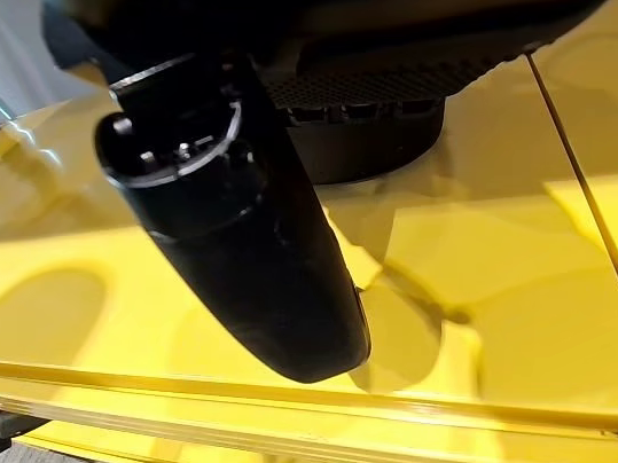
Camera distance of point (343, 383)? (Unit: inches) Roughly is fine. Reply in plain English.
The distance from the camera to point (343, 383) is 4 inches.

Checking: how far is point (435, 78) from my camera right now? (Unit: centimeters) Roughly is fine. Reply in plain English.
The estimated depth of point (435, 78) from the camera is 6 centimeters.

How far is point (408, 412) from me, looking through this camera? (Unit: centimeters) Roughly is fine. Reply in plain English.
In camera coordinates, point (408, 412) has a depth of 10 centimeters.

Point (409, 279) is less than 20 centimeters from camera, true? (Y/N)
Y

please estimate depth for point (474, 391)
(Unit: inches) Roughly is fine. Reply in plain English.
The distance between the lens and point (474, 391) is 4 inches.

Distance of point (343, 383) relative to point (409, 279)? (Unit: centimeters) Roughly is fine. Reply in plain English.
The distance separating point (409, 279) and point (343, 383) is roughly 4 centimeters.

